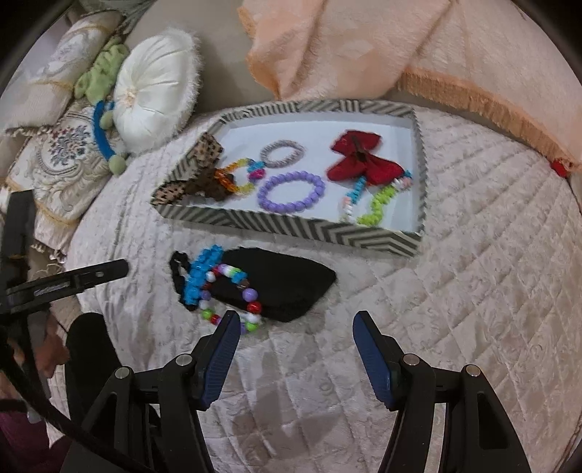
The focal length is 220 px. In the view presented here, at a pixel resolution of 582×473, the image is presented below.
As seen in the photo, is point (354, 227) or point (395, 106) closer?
point (354, 227)

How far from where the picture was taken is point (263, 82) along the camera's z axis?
365mm

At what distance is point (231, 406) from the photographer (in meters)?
0.147

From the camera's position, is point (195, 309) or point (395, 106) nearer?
point (195, 309)

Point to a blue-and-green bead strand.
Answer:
[370, 200]

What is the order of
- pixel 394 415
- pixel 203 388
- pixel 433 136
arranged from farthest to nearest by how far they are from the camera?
pixel 433 136, pixel 394 415, pixel 203 388

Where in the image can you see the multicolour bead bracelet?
(232, 295)

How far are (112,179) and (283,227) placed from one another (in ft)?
2.201

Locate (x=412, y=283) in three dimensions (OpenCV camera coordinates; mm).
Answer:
(97, 20, 163)

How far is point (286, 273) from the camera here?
0.157m

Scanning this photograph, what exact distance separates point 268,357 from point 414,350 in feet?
0.363

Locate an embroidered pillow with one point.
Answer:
(61, 153)

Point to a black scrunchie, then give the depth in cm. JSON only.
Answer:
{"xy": [178, 279], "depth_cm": 20.7}

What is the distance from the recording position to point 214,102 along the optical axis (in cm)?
50.5

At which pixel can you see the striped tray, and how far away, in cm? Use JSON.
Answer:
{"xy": [291, 227], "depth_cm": 19.5}

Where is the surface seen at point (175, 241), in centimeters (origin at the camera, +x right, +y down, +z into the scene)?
(-14.9, -2.2, 25.8)

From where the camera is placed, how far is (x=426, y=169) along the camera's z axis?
0.170 meters

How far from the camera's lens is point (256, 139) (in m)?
0.319

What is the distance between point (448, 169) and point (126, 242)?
476 mm

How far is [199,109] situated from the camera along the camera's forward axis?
0.531m

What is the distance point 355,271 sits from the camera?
0.181 m

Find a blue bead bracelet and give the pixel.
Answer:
(202, 276)

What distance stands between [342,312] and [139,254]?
0.280 metres
